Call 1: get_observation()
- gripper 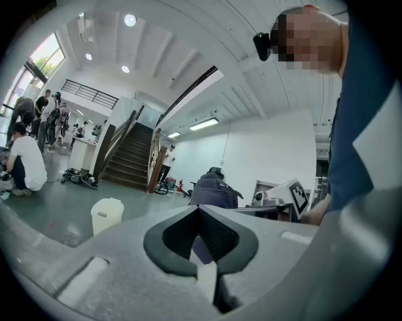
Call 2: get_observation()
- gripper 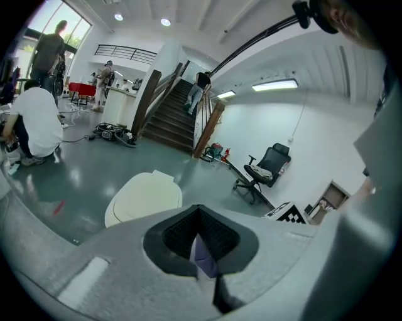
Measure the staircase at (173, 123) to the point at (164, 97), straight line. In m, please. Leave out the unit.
1.22

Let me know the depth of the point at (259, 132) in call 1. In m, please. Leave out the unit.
1.78

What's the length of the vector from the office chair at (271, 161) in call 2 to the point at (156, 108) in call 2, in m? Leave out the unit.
3.00

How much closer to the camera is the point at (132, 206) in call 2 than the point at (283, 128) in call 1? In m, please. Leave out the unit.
1.18

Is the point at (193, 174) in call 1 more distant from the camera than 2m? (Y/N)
Y

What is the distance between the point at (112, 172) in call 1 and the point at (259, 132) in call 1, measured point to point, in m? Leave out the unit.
3.61

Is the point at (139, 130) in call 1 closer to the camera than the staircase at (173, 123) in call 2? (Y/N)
N

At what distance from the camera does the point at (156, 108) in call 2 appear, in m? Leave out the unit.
2.28

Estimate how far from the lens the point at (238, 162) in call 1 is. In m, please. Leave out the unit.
2.00

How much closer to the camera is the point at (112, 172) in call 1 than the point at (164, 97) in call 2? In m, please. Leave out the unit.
0.76

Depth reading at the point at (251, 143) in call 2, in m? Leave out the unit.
2.29

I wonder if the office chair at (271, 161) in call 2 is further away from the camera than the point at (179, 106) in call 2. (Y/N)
N

